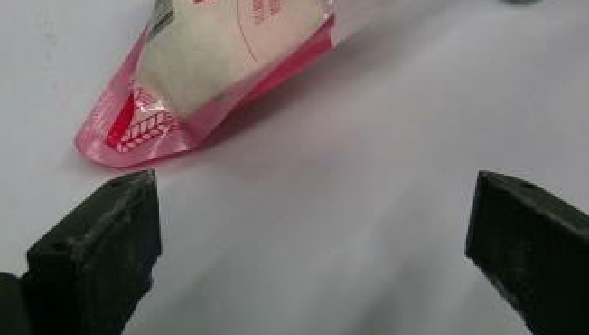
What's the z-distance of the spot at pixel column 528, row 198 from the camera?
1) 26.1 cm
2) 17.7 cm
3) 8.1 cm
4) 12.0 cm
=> 3
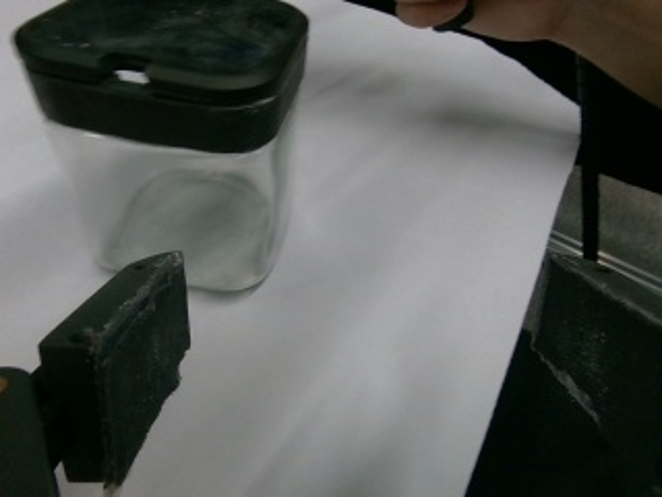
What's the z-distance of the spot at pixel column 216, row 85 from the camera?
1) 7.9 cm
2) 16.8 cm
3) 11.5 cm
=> 3
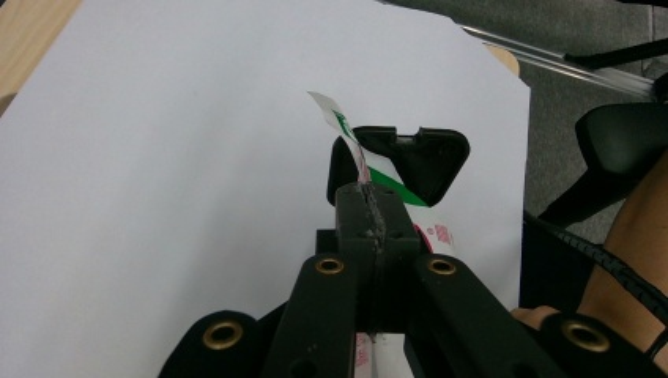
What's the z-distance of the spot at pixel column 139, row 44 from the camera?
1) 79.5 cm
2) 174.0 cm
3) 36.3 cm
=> 3
